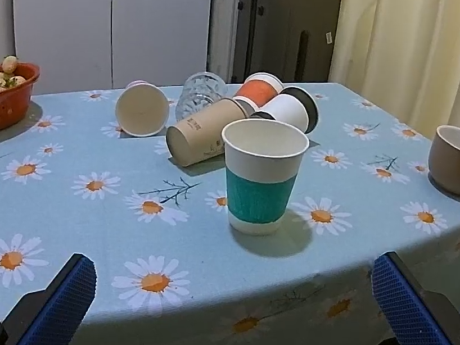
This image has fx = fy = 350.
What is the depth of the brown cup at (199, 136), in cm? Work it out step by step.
Real span: about 10.3 cm
Opposite edges: (170, 153), (245, 112)
Apparent span = sqrt((245 - 170)^2 + (153 - 112)^2) = 85 px
Depth = focal length * real span / apparent span = 350 * 10.3 / 85 = 42.4 cm
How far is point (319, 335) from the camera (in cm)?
34.1
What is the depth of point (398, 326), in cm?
8.7
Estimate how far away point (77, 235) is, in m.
0.291
